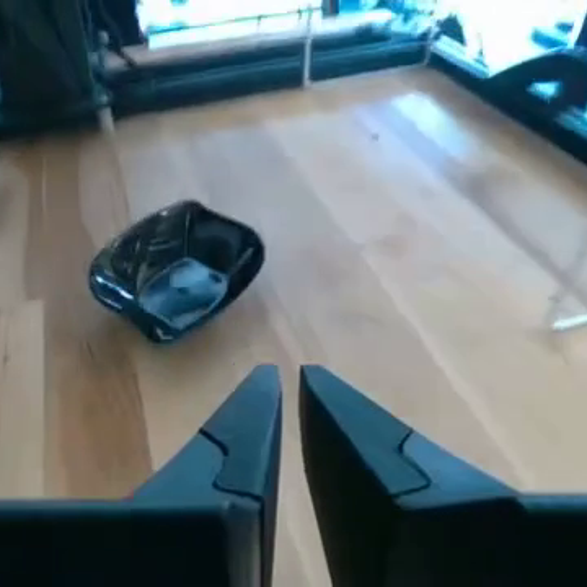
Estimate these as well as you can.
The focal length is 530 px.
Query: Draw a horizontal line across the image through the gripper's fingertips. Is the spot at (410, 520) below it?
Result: yes
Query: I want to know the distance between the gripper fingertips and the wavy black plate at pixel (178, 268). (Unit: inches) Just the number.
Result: 6.8
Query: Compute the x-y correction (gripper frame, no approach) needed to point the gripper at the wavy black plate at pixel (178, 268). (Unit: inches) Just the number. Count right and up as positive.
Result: -1.8, -1.1
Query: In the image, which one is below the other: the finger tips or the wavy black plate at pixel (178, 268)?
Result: the finger tips
